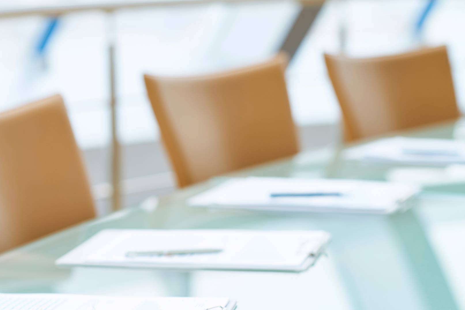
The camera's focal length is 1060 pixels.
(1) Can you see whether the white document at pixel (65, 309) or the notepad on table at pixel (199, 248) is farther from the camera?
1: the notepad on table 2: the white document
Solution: 1: the notepad on table
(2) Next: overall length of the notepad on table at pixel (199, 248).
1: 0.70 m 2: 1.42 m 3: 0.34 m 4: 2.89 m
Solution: 3: 0.34 m
